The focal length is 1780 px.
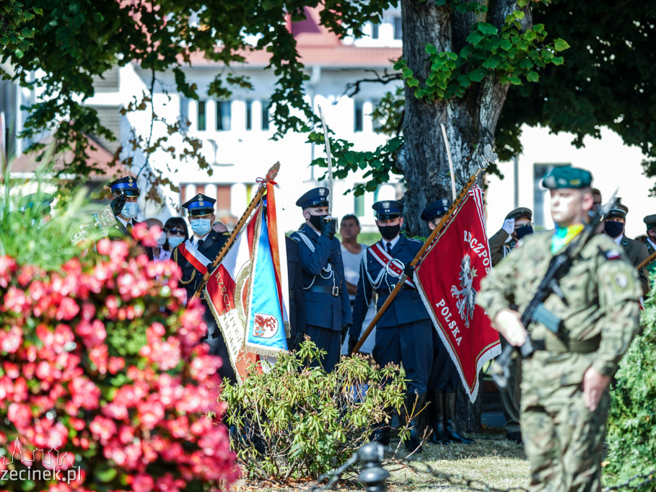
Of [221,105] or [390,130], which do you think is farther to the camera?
[221,105]

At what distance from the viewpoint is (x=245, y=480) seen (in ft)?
45.9

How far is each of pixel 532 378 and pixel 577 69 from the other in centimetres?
1595

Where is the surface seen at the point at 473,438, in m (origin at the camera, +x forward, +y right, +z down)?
(18.95, 1.54, 2.06)

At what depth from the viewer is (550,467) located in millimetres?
9404

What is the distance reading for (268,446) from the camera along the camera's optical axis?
1363cm

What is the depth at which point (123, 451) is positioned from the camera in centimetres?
746

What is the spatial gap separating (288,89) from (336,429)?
13.6 meters

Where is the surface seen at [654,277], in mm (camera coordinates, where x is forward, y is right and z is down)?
(12113, 2226, 214)

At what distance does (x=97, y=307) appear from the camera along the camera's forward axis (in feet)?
26.0

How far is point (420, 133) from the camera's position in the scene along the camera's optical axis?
67.7 ft

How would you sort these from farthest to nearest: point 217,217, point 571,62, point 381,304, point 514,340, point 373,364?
point 217,217, point 571,62, point 381,304, point 373,364, point 514,340

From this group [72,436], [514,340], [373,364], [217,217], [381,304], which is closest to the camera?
[72,436]

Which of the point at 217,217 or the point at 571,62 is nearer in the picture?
the point at 571,62

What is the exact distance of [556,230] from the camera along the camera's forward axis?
32.0ft

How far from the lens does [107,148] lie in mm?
75642

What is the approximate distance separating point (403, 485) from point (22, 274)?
6.79 m

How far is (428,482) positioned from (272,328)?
1.99m

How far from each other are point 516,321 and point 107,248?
2288 millimetres

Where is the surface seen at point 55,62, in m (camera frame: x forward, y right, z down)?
(22.91, -3.51, -2.36)

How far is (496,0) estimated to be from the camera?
807 inches

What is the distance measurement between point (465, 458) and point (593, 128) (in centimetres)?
992

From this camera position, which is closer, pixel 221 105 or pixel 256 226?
pixel 256 226
